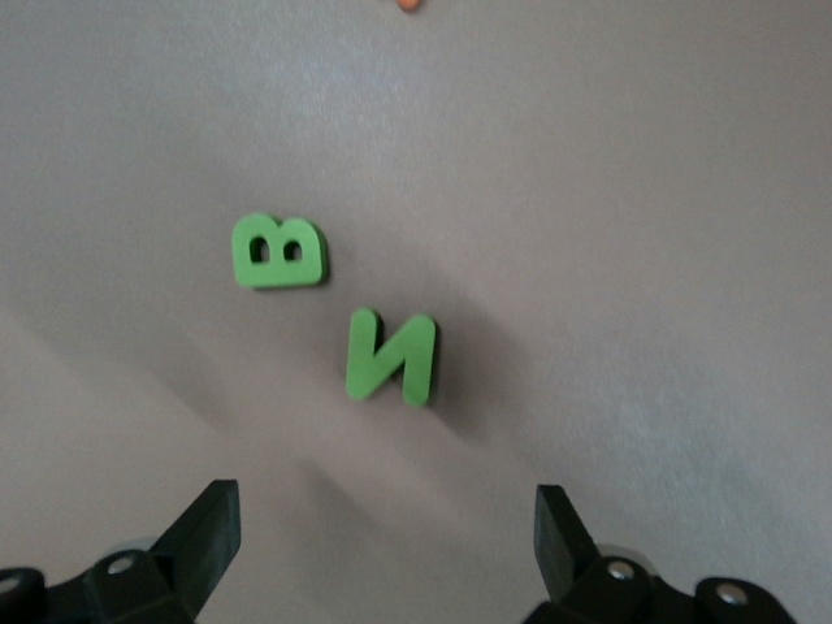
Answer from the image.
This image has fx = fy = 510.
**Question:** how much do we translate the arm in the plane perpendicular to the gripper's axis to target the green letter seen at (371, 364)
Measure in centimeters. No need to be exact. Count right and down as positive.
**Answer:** -1, -4

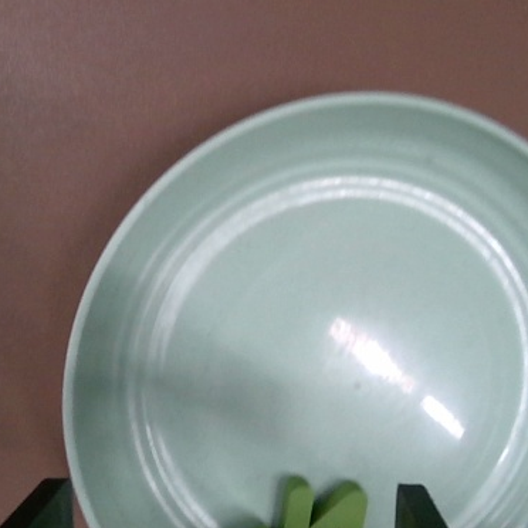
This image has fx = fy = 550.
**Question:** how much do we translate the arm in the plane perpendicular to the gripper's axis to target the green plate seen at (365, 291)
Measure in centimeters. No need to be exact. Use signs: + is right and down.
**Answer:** 4, -6

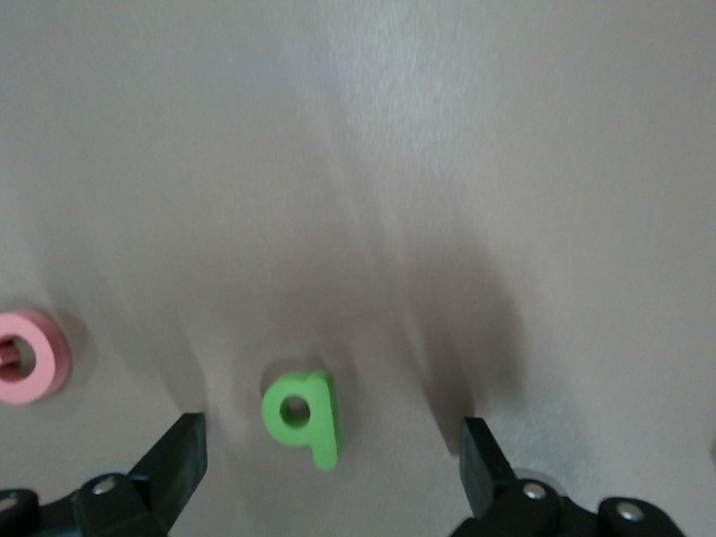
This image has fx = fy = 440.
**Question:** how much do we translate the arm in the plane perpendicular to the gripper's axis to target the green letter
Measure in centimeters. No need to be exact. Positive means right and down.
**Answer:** 0, -1

